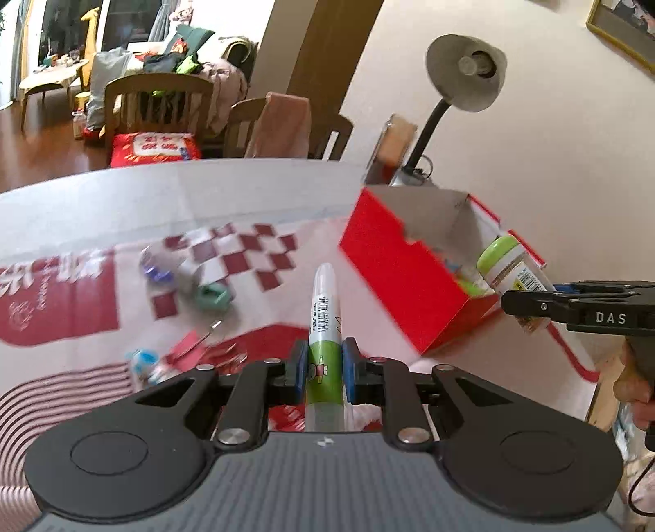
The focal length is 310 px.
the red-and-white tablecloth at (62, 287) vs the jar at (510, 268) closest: The jar.
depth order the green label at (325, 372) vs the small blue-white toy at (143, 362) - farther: The small blue-white toy.
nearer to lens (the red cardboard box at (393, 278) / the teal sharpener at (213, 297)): The teal sharpener.
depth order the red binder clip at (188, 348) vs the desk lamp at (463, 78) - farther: The desk lamp.
